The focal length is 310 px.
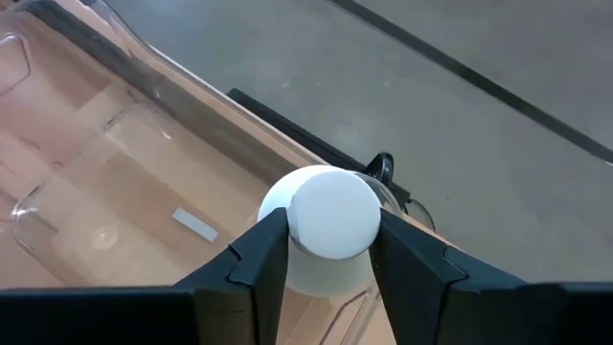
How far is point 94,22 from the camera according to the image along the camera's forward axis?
286 millimetres

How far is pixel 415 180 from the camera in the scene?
121.1 centimetres

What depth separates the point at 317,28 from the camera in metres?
1.43

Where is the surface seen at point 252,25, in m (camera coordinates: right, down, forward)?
(-0.239, -0.651, 1.402)

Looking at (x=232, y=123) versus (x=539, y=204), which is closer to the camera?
(x=232, y=123)

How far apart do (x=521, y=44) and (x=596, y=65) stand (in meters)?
0.37

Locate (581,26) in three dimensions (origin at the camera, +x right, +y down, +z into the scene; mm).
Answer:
(1422, -734, 1585)

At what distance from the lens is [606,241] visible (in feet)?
3.91

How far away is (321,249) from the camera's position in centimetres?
8.9

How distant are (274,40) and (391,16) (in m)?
0.59

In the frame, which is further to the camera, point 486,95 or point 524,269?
point 486,95

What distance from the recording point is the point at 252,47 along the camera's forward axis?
1360 millimetres

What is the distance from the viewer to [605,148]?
4.398 feet

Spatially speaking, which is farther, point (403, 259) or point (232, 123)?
point (232, 123)

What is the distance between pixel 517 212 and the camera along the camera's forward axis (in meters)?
1.20

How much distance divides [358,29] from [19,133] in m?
1.43

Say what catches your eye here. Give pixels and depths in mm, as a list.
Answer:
- white bottle (330, 225): 90 mm

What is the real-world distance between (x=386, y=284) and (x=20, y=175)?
11.74 inches
